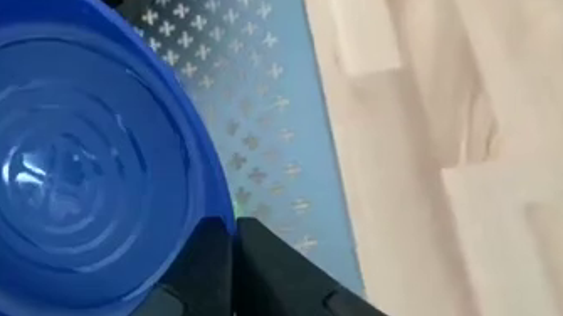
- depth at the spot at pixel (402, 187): 402 millimeters.
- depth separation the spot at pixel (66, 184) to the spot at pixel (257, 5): 124 millimeters.
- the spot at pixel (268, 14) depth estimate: 265 millimeters.
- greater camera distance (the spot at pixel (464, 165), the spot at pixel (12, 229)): The spot at pixel (464, 165).
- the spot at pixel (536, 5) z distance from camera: 443 millimeters.
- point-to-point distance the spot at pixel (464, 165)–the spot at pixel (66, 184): 323 millimeters.
